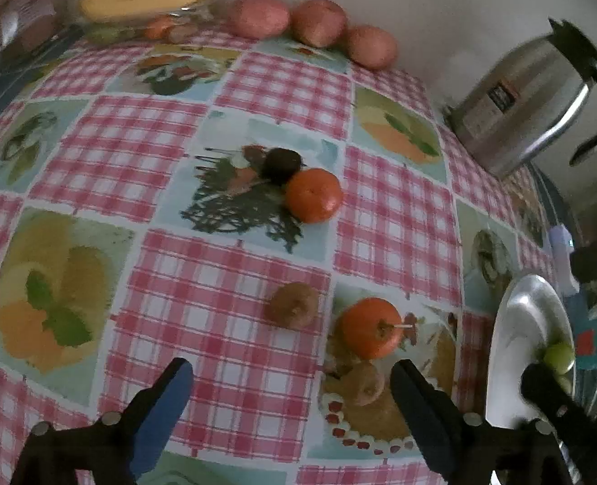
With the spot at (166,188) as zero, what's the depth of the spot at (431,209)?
Around 0.061 metres, I think.
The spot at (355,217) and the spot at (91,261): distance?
About 0.186 metres, straight-line.
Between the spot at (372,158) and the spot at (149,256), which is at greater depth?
The spot at (372,158), it's more distant.
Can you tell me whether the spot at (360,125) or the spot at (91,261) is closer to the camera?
The spot at (91,261) is closest.
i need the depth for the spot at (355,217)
Somewhere near 0.205 metres.
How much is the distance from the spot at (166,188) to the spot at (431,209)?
0.221 metres or so.
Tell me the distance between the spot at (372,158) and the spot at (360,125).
Approximately 0.044 metres.
